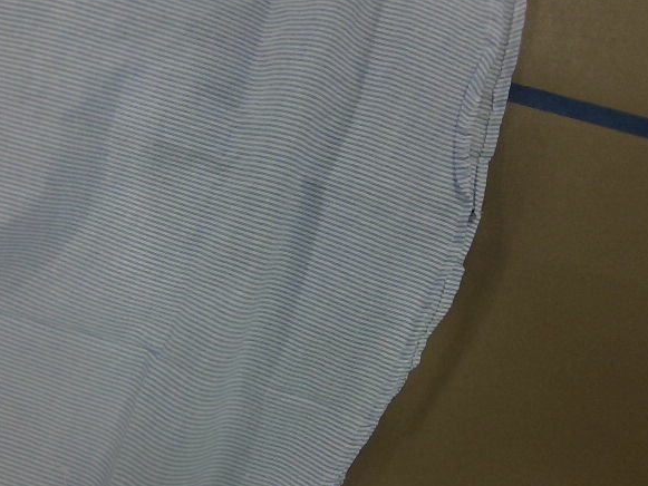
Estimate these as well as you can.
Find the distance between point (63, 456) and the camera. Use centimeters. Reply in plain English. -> The range from the camera to point (63, 456) is 27 centimeters.
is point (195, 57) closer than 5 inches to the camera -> No.
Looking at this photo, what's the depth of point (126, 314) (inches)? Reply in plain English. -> In this image, the depth of point (126, 314) is roughly 11 inches.
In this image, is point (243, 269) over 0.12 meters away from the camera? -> Yes.
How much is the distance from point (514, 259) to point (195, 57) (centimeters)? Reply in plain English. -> A straight line from point (514, 259) to point (195, 57) would be 19 centimeters long.
